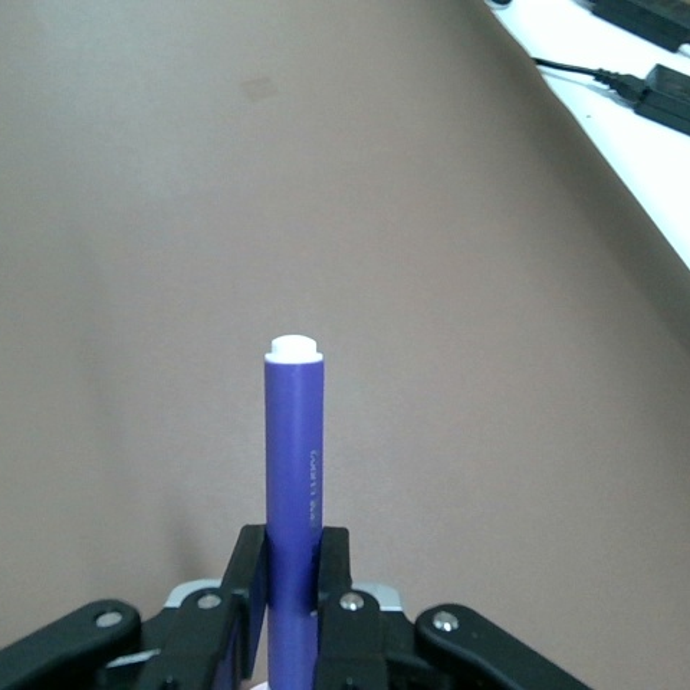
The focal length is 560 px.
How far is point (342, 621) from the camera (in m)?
0.11
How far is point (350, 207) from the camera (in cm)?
43.1
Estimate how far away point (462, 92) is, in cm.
50.3
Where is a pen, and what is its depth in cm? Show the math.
Pixel: (292, 476)
Opposite edges: (266, 512), (321, 512)
Size in pixels = 321 - 266 = 55 px
True size ≈ 1.5 cm
Distance from the camera = focal length * true size / size in pixels = 560 * 1.5 / 55 = 15.3 cm
